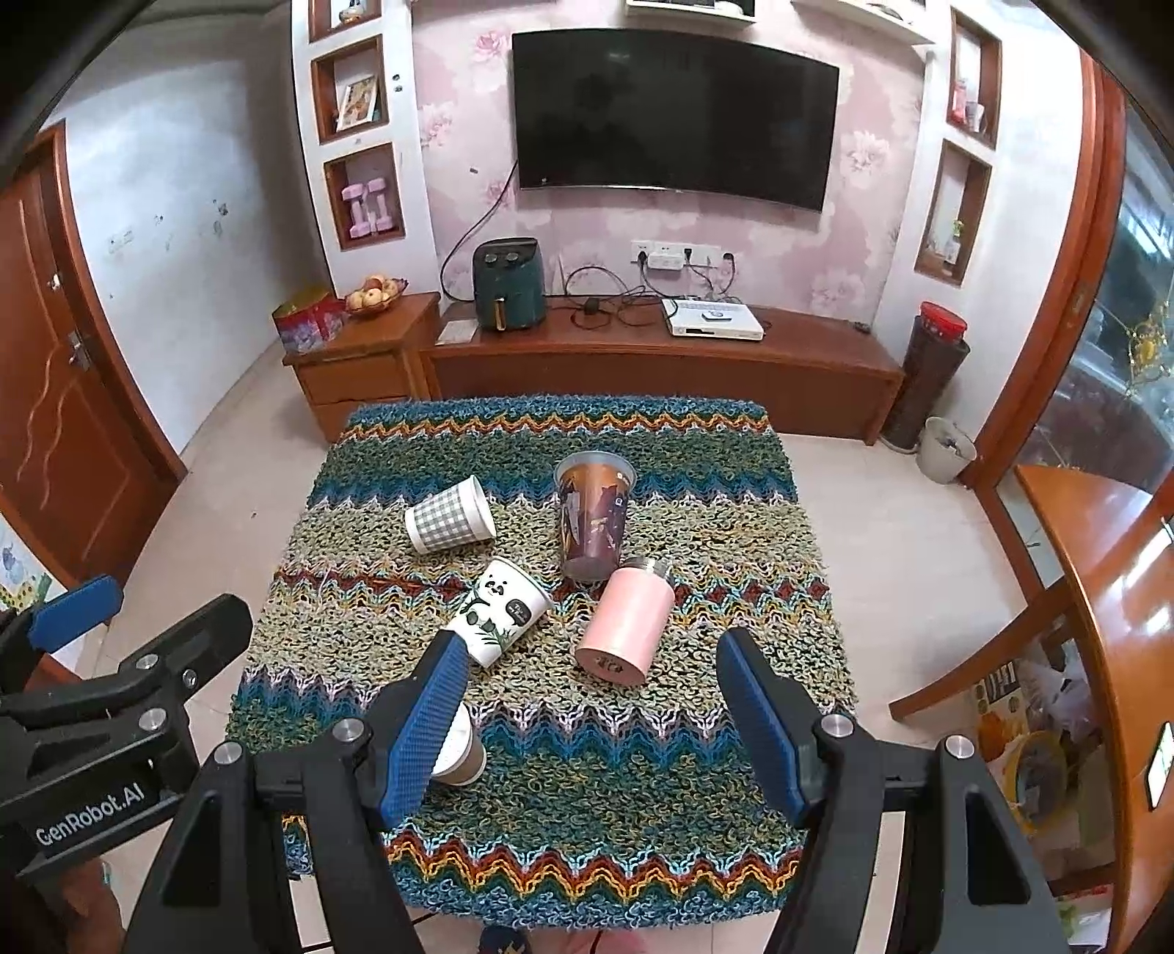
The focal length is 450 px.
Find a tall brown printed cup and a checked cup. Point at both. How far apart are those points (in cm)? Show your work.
Tall brown printed cup: pixel (593, 514), depth ≈ 43.8 cm
Checked cup: pixel (450, 516), depth ≈ 44.7 cm
Offset across the image ≈ 14.6 cm
Depth offset = 44.7 − 43.8 = 0.9 cm
Straight-line distance = √(offset across the image² + depth offset²) = √(14.6² + 0.9²) = 14.6 cm
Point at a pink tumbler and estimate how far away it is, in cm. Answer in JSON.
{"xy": [626, 618], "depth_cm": 37.1}
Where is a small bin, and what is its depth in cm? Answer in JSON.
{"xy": [945, 448], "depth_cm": 138.8}
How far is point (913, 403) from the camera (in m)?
1.44
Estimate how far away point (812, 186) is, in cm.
114.6
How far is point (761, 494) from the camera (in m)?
0.54
